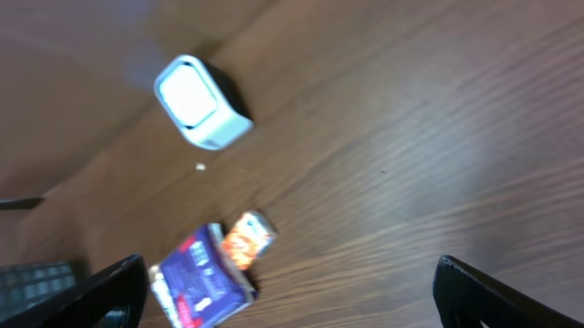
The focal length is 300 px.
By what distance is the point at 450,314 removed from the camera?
0.085 metres

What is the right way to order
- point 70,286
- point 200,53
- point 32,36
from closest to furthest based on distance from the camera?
1. point 32,36
2. point 200,53
3. point 70,286

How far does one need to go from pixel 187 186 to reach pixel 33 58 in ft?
0.924

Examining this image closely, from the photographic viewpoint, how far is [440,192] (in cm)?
33.7

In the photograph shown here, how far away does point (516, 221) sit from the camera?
0.991 ft

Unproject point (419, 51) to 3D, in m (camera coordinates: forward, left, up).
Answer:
(0.355, -0.157, 0.134)

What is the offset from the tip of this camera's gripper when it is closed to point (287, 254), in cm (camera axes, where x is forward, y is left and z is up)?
(33.3, 0.2, -9.8)

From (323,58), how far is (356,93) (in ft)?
0.237

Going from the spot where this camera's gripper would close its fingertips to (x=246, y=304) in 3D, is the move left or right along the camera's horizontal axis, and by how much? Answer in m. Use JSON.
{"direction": "left", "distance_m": 0.061}

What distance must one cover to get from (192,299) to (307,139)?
28.9cm

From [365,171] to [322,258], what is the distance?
0.131 meters

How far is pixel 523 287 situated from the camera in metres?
0.297

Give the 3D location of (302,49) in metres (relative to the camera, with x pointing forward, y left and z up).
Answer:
(0.431, -0.019, 0.165)

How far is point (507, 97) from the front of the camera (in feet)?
1.017

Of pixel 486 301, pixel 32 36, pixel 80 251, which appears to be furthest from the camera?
pixel 80 251

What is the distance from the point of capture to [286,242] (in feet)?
1.408

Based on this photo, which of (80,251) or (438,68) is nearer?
(438,68)

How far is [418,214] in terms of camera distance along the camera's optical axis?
0.347 m

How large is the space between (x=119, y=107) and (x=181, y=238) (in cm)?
27.8

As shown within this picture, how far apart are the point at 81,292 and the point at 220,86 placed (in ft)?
1.293

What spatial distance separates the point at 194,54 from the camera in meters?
0.504

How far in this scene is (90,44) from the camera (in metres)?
0.414

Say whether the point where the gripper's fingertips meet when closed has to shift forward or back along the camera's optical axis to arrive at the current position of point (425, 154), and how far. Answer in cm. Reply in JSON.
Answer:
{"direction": "forward", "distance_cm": 25.1}

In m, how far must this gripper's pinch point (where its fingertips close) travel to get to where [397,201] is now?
0.295

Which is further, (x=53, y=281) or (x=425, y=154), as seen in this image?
(x=53, y=281)

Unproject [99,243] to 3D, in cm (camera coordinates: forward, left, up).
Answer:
(65.3, 42.2, -18.1)

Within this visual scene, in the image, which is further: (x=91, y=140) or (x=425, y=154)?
(x=91, y=140)
